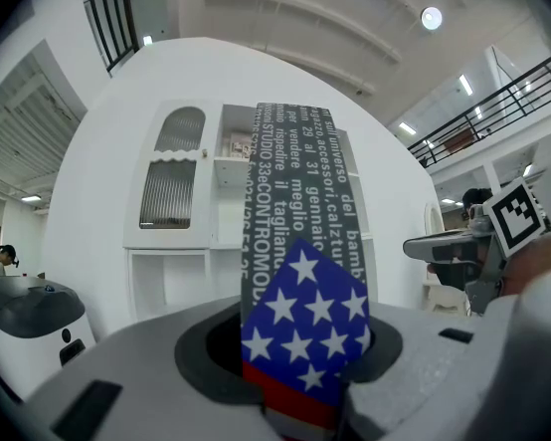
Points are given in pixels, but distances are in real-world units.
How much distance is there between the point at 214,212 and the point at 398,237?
1.326m

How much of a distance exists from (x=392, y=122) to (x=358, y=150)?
4.257 meters

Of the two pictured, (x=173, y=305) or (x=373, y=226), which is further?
(x=373, y=226)

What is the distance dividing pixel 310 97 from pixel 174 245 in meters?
1.513

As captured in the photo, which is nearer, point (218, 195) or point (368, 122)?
point (218, 195)

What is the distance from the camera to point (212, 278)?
44.8cm

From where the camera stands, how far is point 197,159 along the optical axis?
0.480m

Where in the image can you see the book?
[302,297]

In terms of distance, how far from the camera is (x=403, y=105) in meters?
2.879

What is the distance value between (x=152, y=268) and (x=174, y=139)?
0.508 meters

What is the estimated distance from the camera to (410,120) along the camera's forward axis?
3.126 meters

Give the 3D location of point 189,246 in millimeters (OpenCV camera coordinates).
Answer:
(-260, 77, 420)

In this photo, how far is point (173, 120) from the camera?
493 mm

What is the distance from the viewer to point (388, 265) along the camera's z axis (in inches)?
35.42

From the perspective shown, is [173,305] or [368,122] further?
[368,122]

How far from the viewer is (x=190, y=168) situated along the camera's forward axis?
0.474 m

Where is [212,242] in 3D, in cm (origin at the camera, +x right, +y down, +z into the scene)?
(-21.5, 7.4, 49.1)

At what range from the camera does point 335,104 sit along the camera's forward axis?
47.71 inches
